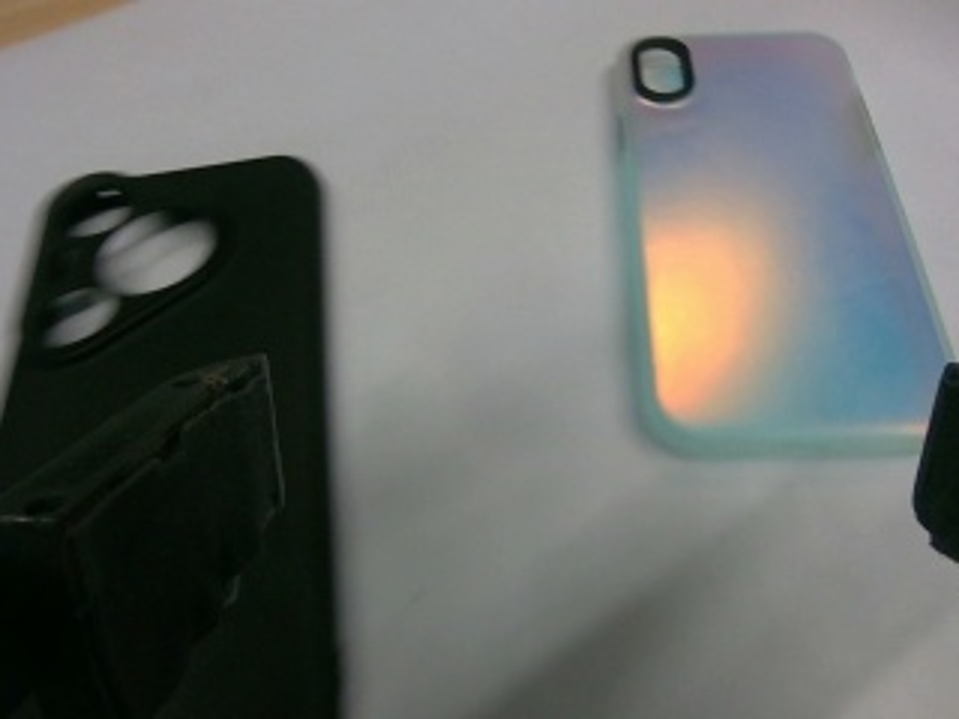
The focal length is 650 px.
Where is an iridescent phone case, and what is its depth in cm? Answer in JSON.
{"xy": [789, 352], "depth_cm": 16.7}
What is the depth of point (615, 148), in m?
0.204
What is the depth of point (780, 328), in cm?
17.0
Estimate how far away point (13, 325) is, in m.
0.175
